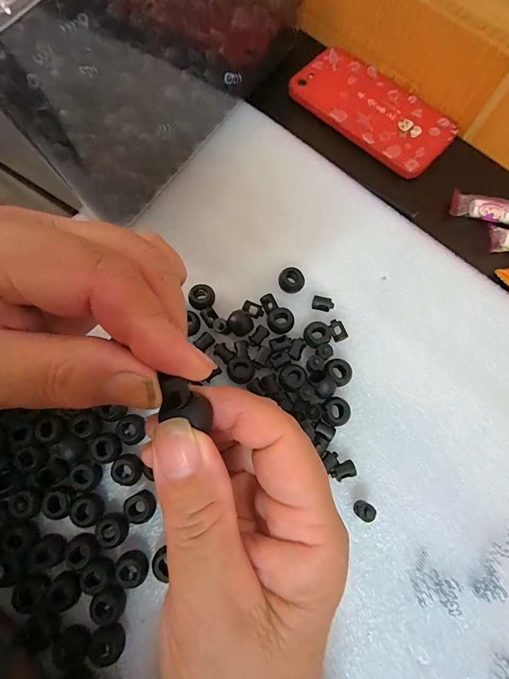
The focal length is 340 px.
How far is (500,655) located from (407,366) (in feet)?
0.531

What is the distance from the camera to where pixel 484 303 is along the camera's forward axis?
0.790ft

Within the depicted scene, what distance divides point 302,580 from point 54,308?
0.357 ft

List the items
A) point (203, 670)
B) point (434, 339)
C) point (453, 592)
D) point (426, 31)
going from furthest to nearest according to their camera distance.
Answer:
point (426, 31) → point (434, 339) → point (453, 592) → point (203, 670)

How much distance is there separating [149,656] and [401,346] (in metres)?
0.236

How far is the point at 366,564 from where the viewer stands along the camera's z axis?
19.7cm

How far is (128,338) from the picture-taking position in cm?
9.7

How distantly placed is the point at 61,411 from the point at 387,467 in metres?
0.204

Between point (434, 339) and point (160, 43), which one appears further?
point (160, 43)

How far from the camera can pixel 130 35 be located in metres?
0.272

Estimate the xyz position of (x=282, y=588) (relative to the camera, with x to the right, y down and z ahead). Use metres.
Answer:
(0.008, 0.076, 0.103)

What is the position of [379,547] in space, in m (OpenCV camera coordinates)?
(0.073, 0.122, 0.198)

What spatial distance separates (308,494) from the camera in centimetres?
10.9

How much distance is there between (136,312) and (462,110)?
328 mm

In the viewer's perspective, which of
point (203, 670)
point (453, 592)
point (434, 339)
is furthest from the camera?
point (434, 339)

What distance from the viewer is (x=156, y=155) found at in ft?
0.785

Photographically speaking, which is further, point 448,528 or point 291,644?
point 448,528

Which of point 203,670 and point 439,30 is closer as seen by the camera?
point 203,670

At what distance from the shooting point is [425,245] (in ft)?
0.830

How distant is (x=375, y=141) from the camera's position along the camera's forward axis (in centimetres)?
27.8

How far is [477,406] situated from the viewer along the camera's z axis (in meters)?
0.220

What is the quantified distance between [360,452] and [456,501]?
6.3cm

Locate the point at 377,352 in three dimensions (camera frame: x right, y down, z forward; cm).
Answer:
(8.4, 0.9, 23.2)
